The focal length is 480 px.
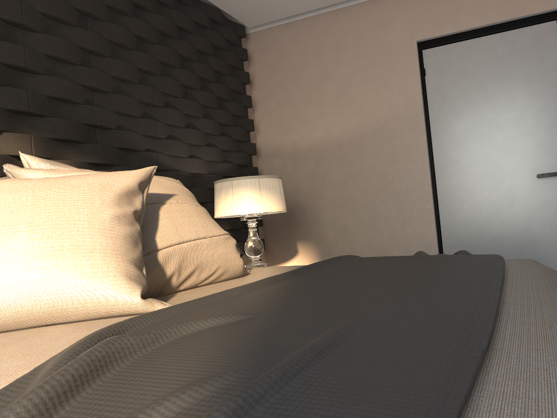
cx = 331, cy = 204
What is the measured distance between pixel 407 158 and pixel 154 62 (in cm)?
190

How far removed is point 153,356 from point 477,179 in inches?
125

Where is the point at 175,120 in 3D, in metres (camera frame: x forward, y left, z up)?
(3.06, 0.99, 0.53)

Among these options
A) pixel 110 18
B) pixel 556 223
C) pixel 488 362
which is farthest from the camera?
pixel 556 223

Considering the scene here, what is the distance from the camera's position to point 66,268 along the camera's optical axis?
3.31ft

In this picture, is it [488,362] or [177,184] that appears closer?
[488,362]

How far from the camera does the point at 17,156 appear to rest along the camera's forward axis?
6.84 ft

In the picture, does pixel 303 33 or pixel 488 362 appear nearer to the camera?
pixel 488 362

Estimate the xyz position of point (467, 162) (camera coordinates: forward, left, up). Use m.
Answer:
(3.56, -1.01, 0.31)

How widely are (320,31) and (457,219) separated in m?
1.88

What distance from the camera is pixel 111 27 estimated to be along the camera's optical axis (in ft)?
8.67

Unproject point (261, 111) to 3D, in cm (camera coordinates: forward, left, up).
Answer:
(415, 60, 80)

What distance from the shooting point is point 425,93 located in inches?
144

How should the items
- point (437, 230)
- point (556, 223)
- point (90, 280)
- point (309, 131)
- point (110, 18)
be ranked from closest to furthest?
point (90, 280), point (110, 18), point (556, 223), point (437, 230), point (309, 131)

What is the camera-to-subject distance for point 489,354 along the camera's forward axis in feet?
2.14

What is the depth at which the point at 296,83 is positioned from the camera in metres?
4.03

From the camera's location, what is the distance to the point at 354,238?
12.6 ft

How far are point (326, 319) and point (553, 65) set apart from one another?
3209 millimetres

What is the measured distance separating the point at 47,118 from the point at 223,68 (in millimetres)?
1641

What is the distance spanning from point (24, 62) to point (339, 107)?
2.27 metres

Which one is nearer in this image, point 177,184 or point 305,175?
point 177,184

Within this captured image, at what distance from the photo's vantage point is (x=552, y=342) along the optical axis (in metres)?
0.71

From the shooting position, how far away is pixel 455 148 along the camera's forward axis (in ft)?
11.8
